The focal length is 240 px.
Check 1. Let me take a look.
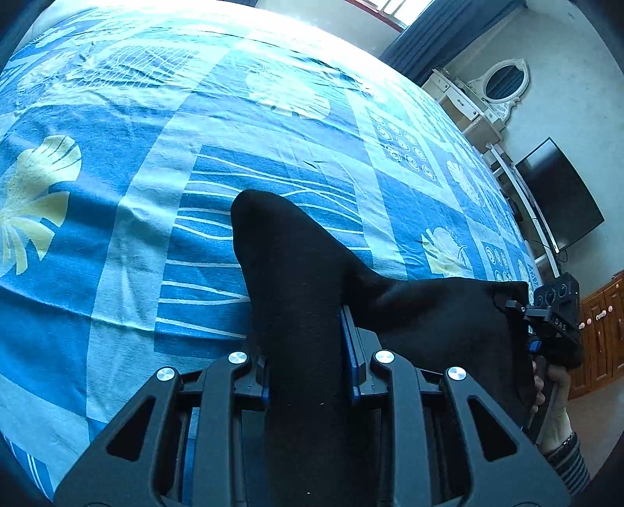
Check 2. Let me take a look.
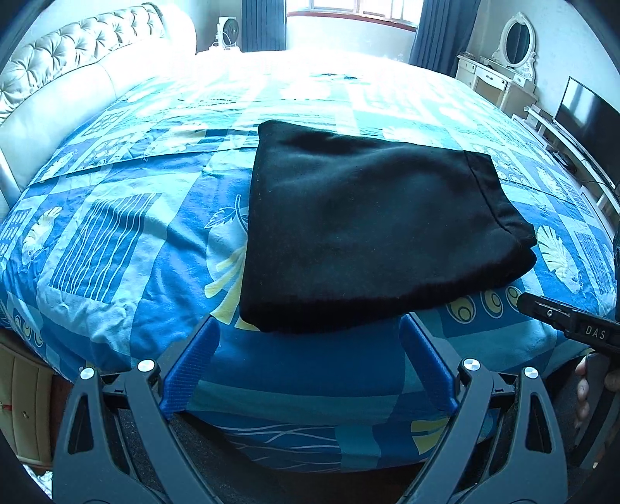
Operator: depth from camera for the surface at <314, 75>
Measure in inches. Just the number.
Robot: 24.2
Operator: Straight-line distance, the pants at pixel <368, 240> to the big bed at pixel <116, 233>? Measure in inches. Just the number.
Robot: 10.9
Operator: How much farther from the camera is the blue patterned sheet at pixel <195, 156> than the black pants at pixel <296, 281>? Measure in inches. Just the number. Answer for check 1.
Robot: 1.9
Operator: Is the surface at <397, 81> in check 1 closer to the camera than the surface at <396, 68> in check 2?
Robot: yes
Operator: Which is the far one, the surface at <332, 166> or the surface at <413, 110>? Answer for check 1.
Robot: surface at <413, 110>
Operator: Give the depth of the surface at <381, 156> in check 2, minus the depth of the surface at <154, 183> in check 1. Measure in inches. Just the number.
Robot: 3.5
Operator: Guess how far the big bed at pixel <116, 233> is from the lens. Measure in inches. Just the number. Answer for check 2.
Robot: 8.5
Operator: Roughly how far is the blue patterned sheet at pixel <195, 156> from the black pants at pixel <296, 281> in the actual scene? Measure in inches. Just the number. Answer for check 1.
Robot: 4.8
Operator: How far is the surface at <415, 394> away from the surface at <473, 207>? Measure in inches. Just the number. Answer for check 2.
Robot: 7.1
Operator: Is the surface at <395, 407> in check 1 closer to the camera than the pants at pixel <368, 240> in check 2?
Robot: yes
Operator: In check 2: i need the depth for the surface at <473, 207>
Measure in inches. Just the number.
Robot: 7.7
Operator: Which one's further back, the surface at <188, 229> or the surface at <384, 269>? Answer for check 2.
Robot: surface at <188, 229>
